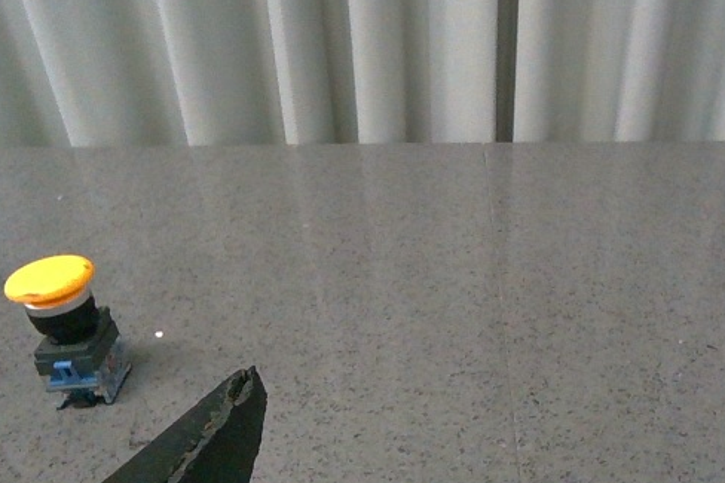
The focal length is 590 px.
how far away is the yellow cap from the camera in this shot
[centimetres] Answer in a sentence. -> Relative to the camera, the yellow cap sits at a depth of 28.0 cm.
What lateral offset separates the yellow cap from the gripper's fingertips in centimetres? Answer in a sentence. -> I need to move sideways to line up with the yellow cap, and the move is 19.2 cm to the left.
